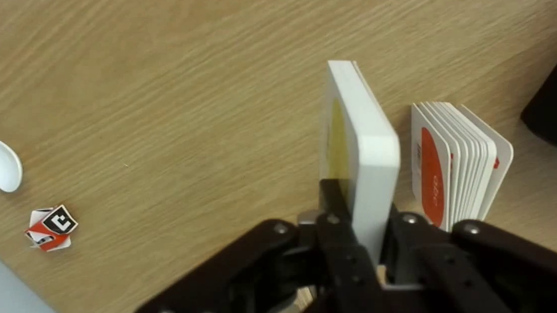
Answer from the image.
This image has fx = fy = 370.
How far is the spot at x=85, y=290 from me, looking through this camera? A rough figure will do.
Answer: The picture puts the spot at x=85, y=290 at a depth of 45 centimetres.
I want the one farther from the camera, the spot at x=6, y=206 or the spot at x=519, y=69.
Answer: Depth comparison of the spot at x=6, y=206 and the spot at x=519, y=69: the farther is the spot at x=6, y=206.
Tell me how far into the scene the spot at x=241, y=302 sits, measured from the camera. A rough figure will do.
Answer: Relative to the camera, the spot at x=241, y=302 sits at a depth of 10 centimetres.
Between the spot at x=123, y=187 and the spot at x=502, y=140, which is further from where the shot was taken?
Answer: Measured from the camera, the farther of the spot at x=502, y=140 and the spot at x=123, y=187 is the spot at x=123, y=187.
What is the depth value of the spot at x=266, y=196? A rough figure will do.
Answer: Looking through the camera, the spot at x=266, y=196 is about 37 centimetres away.
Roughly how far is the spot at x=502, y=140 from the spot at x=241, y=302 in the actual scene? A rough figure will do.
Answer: The 3D distance between the spot at x=502, y=140 and the spot at x=241, y=302 comes to 21 centimetres.
